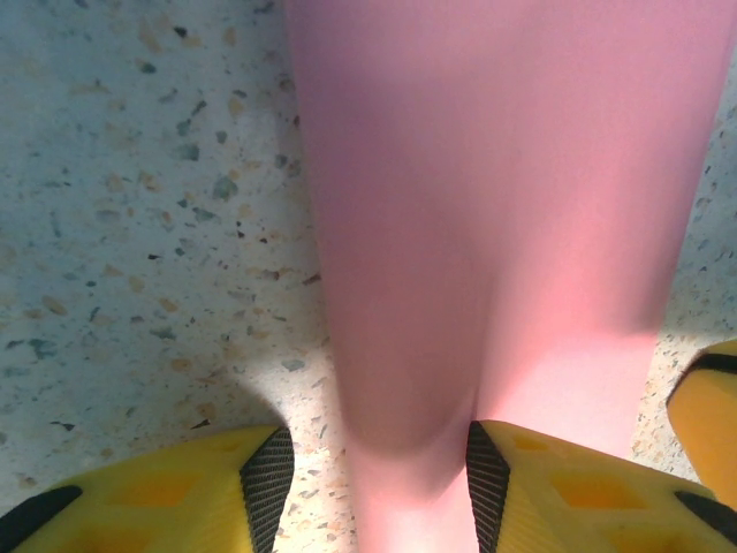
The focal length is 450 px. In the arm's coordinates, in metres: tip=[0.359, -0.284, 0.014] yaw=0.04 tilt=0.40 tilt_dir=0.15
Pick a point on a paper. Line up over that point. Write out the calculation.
Paper: pixel (495, 207)
Going straight down, the gripper lands at: (371, 434)
Offset right in the image ≈ 0.025 m
Offset up in the image ≈ 0.046 m
Image right, in the arm's axes = (cos(yaw), sin(yaw)) = (cos(0.04), sin(0.04)) = (0.999, 0.040)
Image up, in the arm's axes = (-sin(yaw), cos(yaw)) = (-0.040, 0.999)
Move = offset right × image right + offset up × image up = 0.025 × (0.999, 0.040) + 0.046 × (-0.040, 0.999) = (0.023, 0.047) m
New position = tip + move = (0.359, -0.284) + (0.023, 0.047) = (0.382, -0.237) m
Length of the move = √(0.023² + 0.047²) = 0.052 m
Lined up already (within 0.02 m)? 0.052 ≥ 0.02, so no
